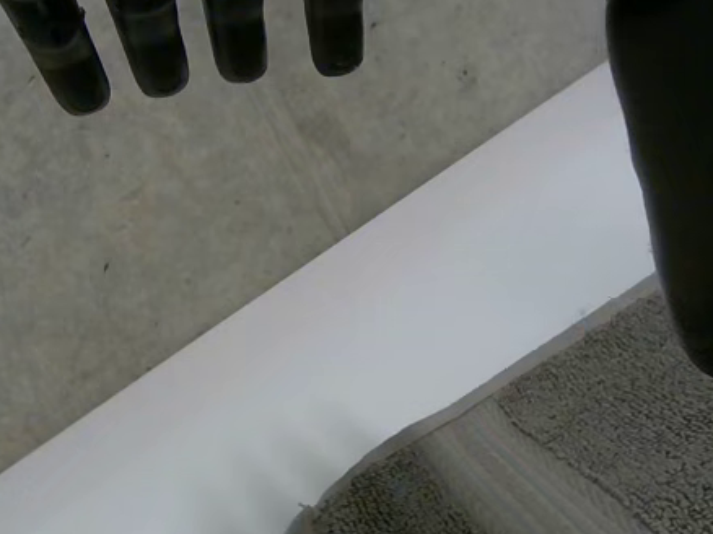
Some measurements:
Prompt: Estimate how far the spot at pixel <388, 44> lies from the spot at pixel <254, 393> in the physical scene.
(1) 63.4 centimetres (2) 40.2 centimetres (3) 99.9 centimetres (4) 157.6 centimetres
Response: 2

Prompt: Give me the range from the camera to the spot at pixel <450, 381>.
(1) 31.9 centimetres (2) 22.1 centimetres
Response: 1

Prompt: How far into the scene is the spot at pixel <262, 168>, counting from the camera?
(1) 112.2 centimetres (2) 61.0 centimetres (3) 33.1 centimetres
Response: 2

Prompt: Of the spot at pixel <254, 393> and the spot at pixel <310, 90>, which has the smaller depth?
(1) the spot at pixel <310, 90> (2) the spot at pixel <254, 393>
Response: 2

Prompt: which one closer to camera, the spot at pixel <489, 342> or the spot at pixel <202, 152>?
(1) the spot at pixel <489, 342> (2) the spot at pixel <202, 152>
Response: 1

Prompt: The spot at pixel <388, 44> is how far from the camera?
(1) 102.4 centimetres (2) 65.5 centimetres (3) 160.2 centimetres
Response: 2

